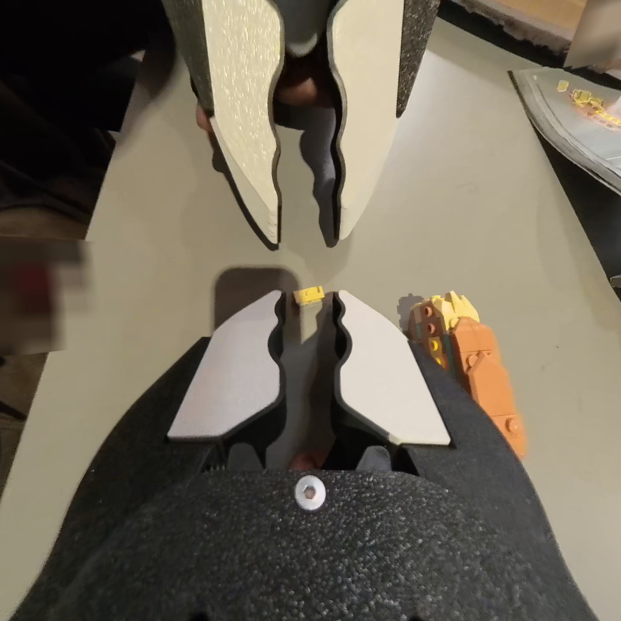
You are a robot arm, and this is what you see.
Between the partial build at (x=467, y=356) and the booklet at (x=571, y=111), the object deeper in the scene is the booklet.
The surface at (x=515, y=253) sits 0.169 m from the camera.
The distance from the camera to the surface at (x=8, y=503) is 0.119 m.
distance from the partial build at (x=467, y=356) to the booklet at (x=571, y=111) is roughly 0.224 m
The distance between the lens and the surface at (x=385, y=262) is 0.160 m.
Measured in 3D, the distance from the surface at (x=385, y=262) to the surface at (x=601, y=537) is 0.185 m.
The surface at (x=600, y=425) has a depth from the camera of 0.150 m.
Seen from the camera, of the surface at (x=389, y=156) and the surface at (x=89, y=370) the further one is the surface at (x=389, y=156).
